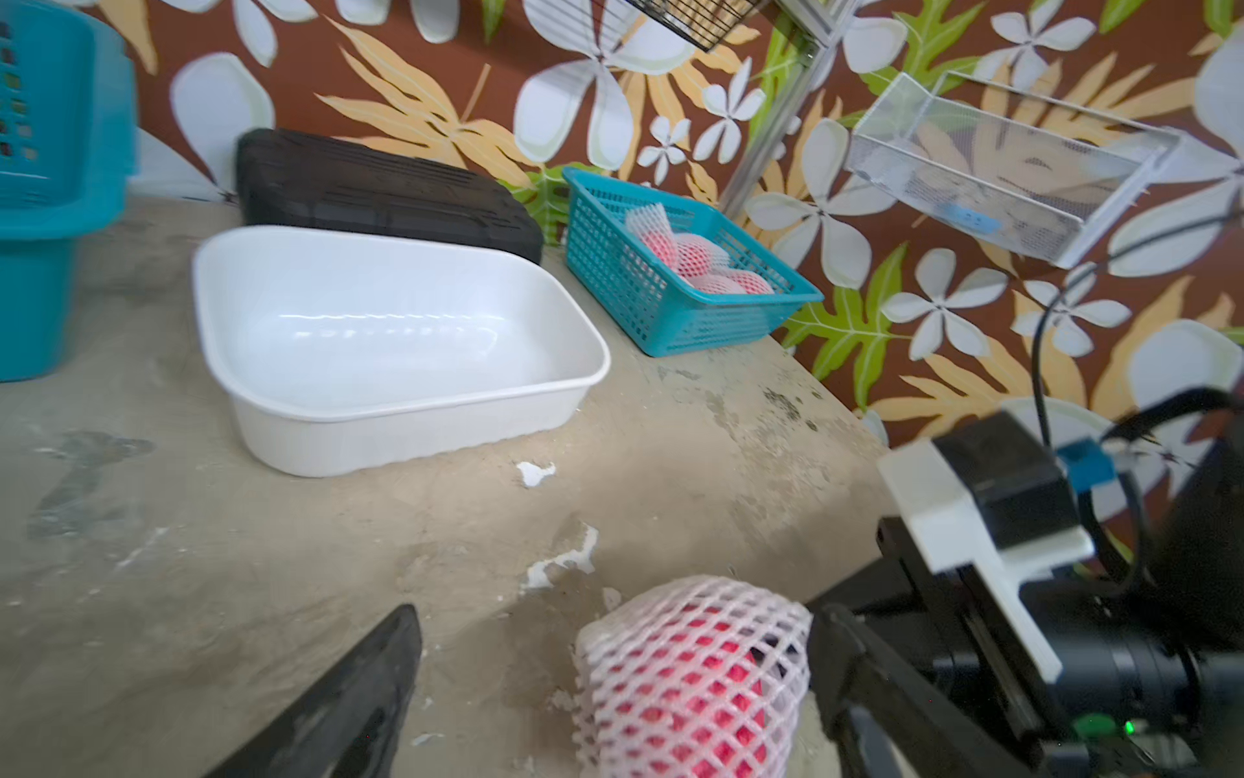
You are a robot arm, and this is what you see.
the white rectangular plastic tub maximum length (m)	0.249
